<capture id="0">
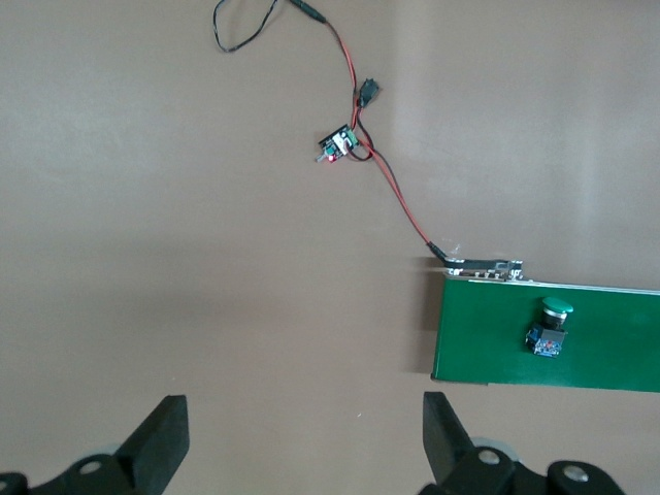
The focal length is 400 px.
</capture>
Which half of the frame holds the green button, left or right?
Right
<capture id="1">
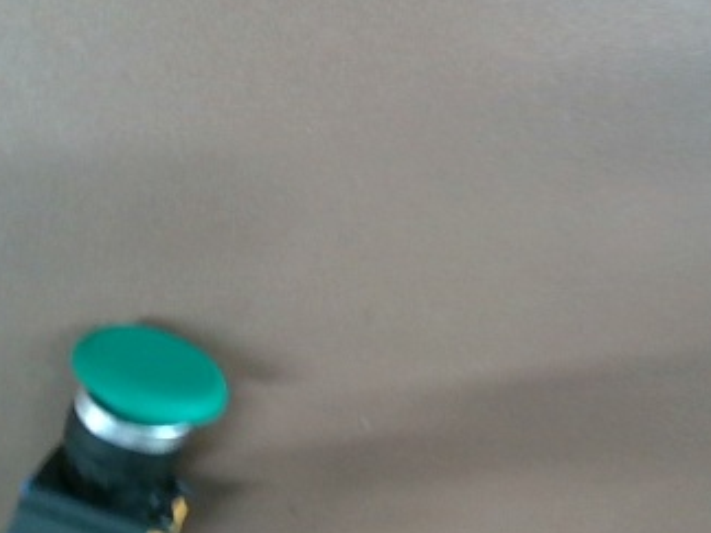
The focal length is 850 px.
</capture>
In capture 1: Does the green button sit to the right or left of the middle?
Left
